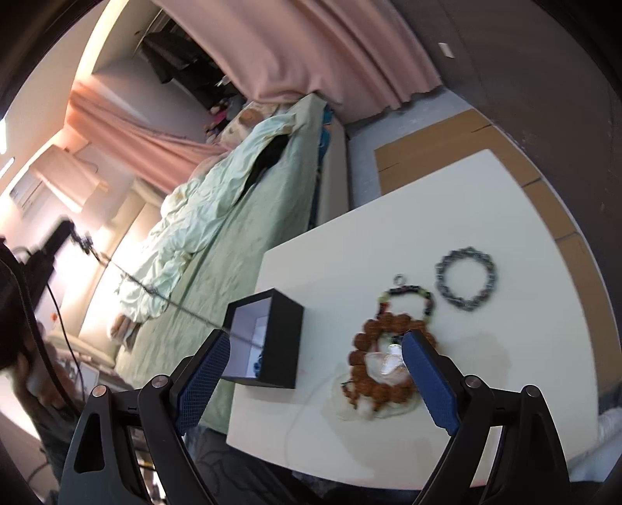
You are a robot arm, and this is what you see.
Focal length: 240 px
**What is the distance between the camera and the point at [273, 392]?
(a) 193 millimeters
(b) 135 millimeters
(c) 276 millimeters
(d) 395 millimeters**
(c)

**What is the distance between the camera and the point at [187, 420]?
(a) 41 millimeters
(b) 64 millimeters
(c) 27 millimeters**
(b)

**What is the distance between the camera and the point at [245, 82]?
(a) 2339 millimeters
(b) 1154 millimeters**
(b)

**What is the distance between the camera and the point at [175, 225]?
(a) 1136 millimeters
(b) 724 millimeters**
(a)

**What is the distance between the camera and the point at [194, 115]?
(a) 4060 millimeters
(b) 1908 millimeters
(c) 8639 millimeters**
(b)

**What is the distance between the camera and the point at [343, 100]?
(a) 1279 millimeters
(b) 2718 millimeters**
(a)

